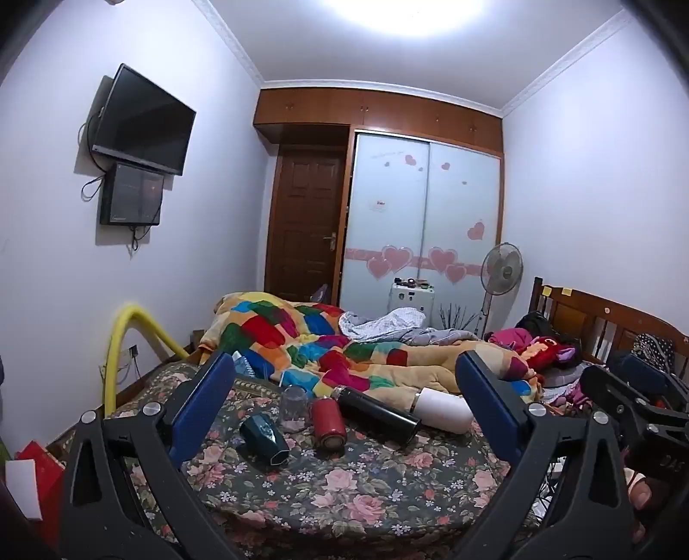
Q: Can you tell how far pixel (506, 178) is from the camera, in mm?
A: 2107
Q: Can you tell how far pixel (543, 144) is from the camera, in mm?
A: 1413
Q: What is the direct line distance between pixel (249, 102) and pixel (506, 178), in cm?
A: 257.0
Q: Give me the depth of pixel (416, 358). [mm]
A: 941
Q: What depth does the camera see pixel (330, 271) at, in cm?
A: 295.6
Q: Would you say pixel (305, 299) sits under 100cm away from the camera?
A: No.
